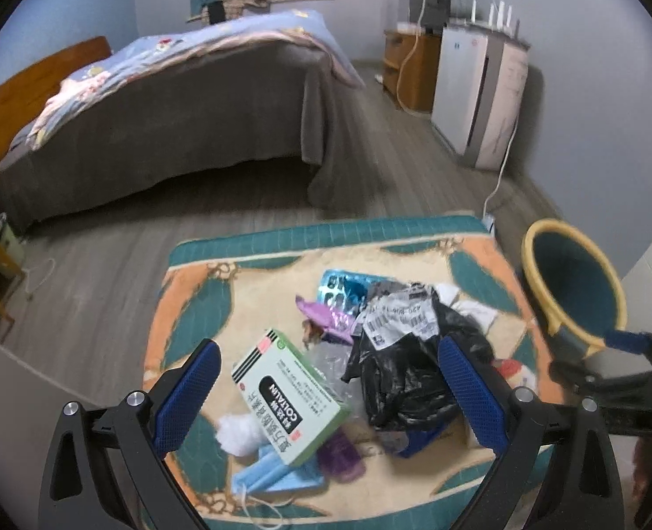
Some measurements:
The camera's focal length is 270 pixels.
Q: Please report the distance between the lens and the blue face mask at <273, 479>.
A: Depth: 18.2 cm.
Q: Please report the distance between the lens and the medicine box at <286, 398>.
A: Depth: 20.9 cm.
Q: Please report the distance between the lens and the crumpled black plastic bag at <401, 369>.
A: Depth: 18.9 cm.
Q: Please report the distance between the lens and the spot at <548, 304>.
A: Depth: 27.3 cm.
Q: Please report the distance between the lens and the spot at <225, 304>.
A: Depth: 33.3 cm.
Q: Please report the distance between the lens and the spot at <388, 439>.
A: Depth: 19.5 cm.
